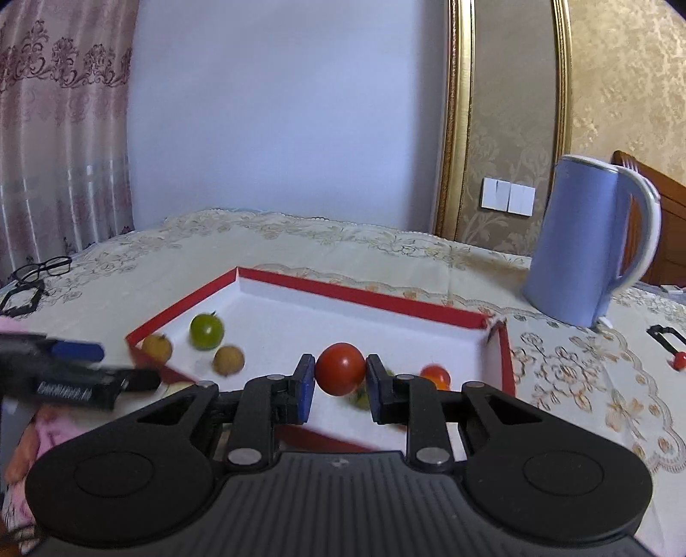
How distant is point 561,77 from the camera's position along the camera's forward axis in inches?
25.09

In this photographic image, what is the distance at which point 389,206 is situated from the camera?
100.2 centimetres

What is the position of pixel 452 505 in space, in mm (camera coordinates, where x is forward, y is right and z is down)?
(42, 19, 37)

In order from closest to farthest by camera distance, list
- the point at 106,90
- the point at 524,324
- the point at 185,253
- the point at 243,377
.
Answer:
the point at 243,377 → the point at 524,324 → the point at 185,253 → the point at 106,90

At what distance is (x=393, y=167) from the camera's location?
95.3cm

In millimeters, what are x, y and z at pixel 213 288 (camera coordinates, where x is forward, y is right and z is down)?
(355, -147, 2)

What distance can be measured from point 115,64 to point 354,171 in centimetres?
112.6

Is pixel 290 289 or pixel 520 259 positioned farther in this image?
pixel 520 259

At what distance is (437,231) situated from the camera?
90.8 cm

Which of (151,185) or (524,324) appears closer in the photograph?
(524,324)

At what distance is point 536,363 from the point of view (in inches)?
11.45

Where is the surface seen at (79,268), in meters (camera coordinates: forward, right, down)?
(0.454, -0.487, -0.034)

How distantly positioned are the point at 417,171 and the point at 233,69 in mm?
741

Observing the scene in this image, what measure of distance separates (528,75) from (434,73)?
0.977ft

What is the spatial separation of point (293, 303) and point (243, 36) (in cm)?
105.4

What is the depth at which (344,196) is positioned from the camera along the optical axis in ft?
3.33

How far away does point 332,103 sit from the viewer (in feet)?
2.98

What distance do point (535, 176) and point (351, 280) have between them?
73.4 cm

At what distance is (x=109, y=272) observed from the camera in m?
0.45

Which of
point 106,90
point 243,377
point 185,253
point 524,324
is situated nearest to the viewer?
point 243,377

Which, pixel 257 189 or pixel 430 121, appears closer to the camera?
pixel 430 121

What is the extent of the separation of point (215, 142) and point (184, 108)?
0.669ft

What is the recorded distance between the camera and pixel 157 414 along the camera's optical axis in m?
0.07
